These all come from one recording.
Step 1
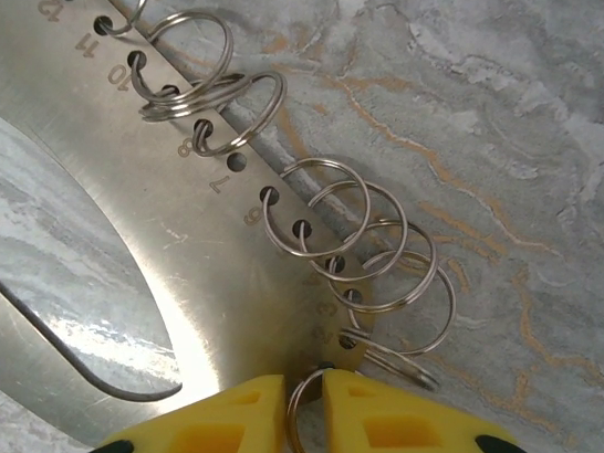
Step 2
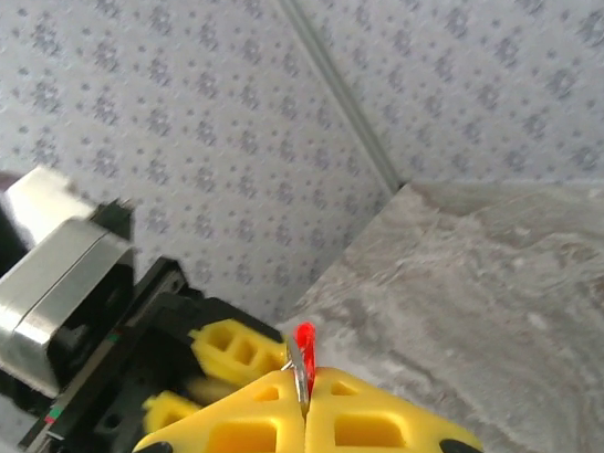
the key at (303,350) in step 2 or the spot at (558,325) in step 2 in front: the key at (303,350) in step 2
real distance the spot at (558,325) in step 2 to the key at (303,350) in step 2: 20.7 inches
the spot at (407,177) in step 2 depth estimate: 39.9 inches
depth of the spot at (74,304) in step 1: 3.9 inches
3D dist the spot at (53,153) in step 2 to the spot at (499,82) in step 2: 28.0 inches
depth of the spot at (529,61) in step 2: 24.2 inches
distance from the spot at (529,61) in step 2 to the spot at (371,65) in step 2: 12.0 inches
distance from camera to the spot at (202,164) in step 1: 3.8 inches
